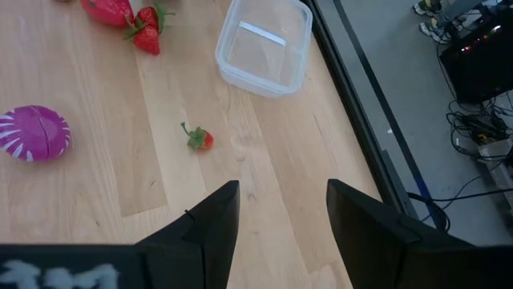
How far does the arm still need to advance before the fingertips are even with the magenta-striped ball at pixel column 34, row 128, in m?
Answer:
0.134 meters
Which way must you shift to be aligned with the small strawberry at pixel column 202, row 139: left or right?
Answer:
left
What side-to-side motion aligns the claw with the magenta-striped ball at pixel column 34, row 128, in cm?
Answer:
22.0 centimeters left
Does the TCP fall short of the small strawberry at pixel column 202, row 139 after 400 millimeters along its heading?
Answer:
no
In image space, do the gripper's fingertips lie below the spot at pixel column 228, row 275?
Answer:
no
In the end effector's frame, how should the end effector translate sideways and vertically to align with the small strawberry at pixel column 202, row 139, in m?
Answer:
0.079 meters left, 0.048 meters down
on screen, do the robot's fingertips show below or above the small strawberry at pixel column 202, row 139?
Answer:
below
